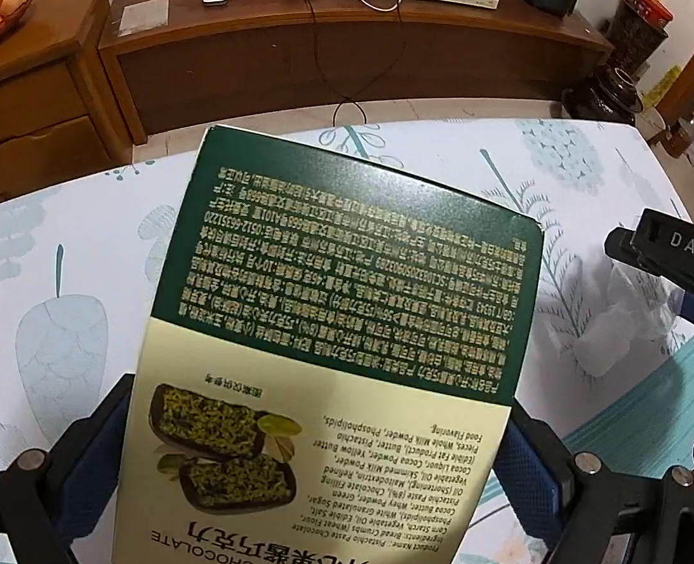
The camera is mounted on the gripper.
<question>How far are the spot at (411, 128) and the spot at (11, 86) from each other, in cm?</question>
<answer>Best guess: 85.0 cm.</answer>
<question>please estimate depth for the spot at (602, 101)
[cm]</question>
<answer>Somewhere near 109.3 cm.</answer>
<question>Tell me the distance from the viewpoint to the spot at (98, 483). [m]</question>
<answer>Maybe 0.068 m.</answer>
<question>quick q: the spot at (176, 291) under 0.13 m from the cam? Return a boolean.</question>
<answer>True</answer>
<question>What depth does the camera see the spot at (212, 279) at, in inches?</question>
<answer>Roughly 3.3 in from the viewpoint.</answer>
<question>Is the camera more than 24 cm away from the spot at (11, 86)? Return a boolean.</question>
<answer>True</answer>
